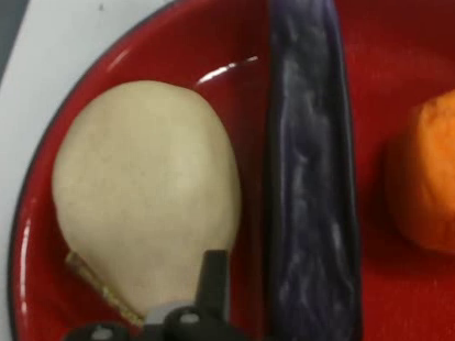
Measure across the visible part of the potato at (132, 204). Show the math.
True span ≈ 7.0 cm
Opposite edges: (57, 221), (238, 181)
Span in pixels = √((238 − 57)² + (221 − 181)²) = 185 px
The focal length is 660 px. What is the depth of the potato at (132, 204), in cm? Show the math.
Depth = focal length × true span ÷ span in pixels = 660 × 7.0 ÷ 185 = 25.0 cm
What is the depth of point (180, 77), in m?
0.303
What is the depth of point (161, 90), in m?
0.251
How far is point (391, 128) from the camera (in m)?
0.294
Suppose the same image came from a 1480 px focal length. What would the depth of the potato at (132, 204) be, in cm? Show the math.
Depth = focal length × true span ÷ span in pixels = 1480 × 7.0 ÷ 185 = 56.0 cm
